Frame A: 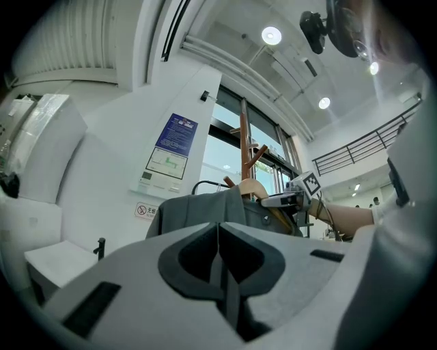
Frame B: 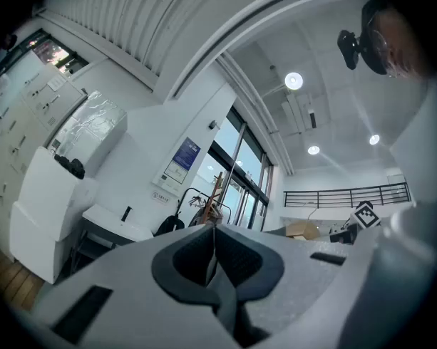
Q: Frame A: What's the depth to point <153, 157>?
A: It's roughly 75 cm from the lens.
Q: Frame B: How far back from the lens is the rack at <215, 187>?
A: The rack at <215, 187> sits about 115 cm away.
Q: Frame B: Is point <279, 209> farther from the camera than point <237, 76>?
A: yep
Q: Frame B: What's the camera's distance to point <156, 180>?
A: Approximately 123 cm.
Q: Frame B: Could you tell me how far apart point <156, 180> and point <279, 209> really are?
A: Estimated: 538 cm.
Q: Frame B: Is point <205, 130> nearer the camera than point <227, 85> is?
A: yep
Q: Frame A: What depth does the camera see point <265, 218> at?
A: Maybe 27 cm.
